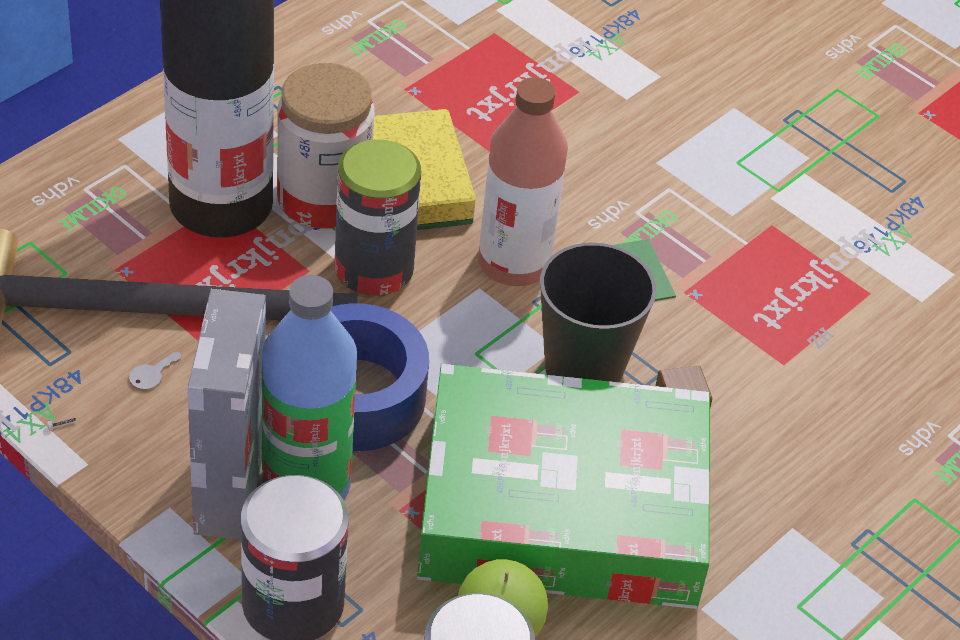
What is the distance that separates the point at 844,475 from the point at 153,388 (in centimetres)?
54.5

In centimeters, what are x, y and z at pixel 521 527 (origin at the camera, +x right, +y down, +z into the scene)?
(3.0, 15.0, 154.2)

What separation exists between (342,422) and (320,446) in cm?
2.4

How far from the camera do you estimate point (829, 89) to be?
6.479 feet

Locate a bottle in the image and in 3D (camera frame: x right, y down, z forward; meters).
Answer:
(523, 188), at (0.035, -0.104, 1.695)

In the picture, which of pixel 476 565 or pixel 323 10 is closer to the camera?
pixel 476 565

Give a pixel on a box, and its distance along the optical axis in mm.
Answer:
(570, 484), 1572 mm

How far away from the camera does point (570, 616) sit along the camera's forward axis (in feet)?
5.131

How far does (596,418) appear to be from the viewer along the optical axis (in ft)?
5.300

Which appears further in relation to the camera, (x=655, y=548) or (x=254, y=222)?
(x=254, y=222)

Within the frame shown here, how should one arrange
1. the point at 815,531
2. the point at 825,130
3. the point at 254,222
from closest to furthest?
the point at 815,531 → the point at 254,222 → the point at 825,130

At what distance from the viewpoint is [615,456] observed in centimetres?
159.2

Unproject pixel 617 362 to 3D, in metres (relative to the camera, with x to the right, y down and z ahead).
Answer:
(0.108, 0.033, 1.671)

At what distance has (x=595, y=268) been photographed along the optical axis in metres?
1.694

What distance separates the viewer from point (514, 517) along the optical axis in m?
1.548

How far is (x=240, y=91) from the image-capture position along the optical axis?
1.676 metres

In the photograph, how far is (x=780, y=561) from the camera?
161.1 cm

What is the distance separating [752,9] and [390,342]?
0.582 metres

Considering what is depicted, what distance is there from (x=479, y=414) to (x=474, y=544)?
0.116 meters
